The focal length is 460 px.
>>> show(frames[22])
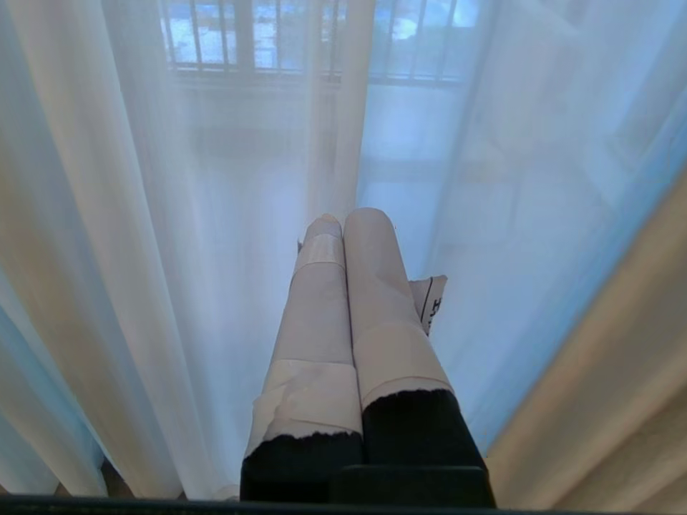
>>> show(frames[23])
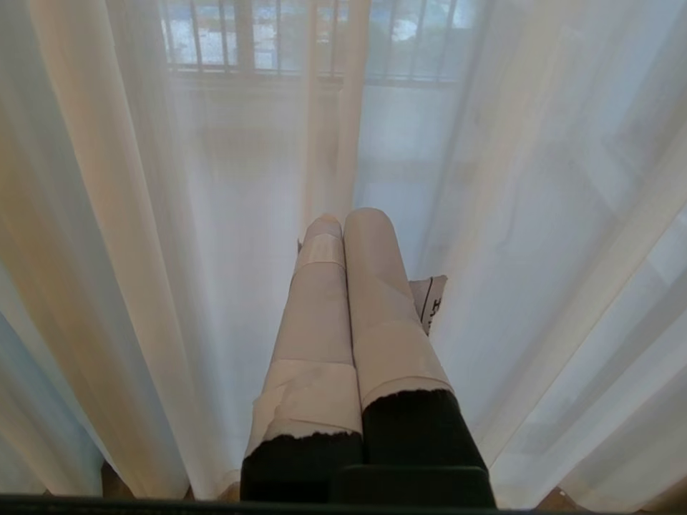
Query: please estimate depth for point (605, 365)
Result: about 64.2cm
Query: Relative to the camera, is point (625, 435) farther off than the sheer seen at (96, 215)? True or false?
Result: true
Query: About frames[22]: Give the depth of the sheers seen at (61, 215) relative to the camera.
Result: about 42.4cm
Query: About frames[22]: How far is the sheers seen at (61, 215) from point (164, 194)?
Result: about 10.3cm
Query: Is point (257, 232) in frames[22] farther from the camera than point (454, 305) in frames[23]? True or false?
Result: false
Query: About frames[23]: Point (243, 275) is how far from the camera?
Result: about 56.9cm
